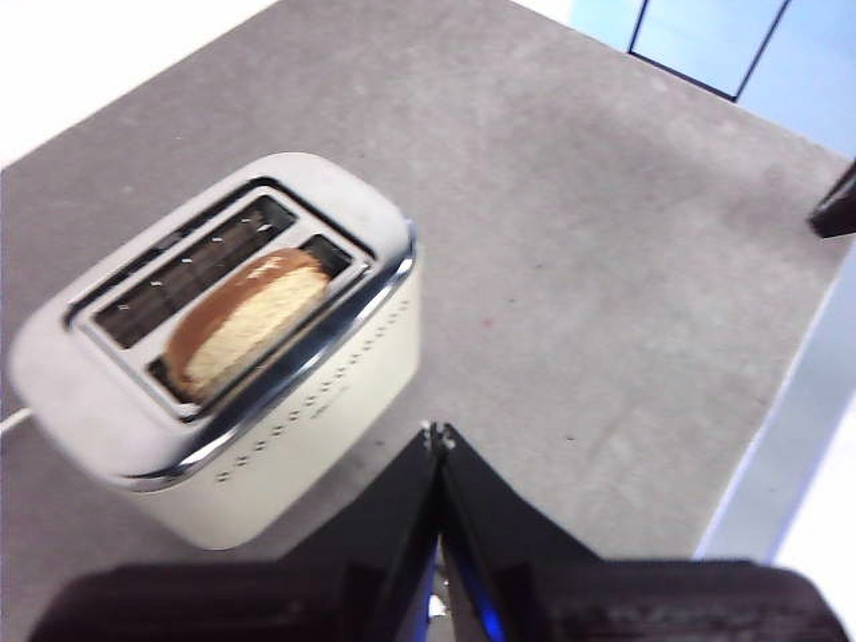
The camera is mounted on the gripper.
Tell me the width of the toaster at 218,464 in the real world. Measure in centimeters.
25.0
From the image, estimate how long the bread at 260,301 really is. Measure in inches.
4.2
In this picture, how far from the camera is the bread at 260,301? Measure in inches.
13.6
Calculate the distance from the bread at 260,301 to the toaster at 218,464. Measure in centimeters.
9.5
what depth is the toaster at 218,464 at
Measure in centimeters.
34.5
